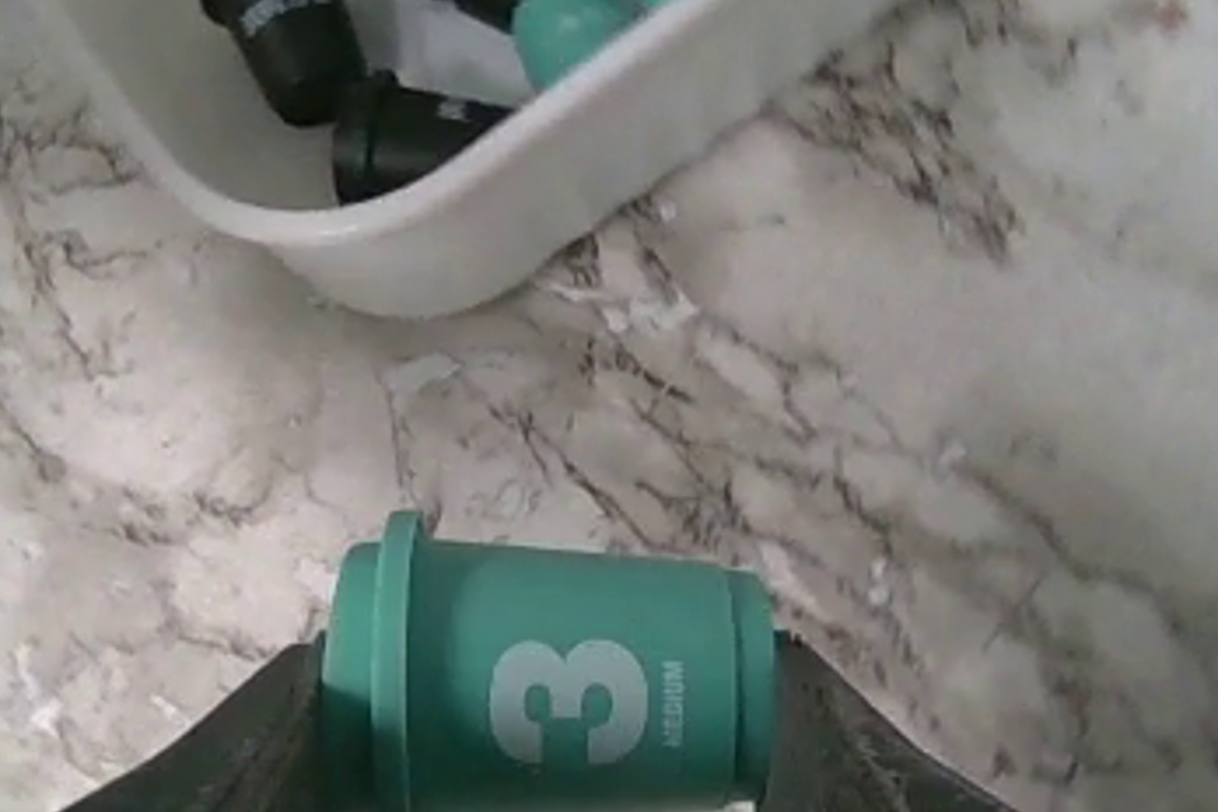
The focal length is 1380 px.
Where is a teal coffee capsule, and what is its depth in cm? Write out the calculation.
Pixel: (505, 684)
Endpoints: (323, 689), (775, 689)
Apparent span = 775 - 323 = 452 px
Physical span ≈ 4.3 cm
Distance = focal length * physical span / apparent span = 1380 * 4.3 / 452 = 13.1 cm
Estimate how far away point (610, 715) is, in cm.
13.1
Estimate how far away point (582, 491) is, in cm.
29.9
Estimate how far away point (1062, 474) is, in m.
0.278
